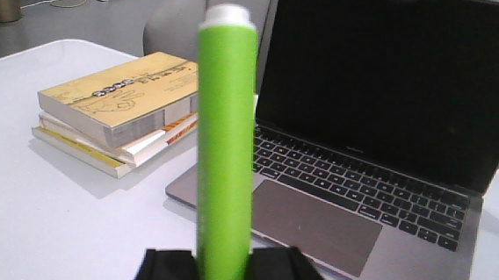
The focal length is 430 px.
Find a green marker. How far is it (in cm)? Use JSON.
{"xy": [227, 34], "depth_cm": 9.2}
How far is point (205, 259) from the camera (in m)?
0.104
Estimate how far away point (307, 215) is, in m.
0.456
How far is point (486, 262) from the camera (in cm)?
42.6
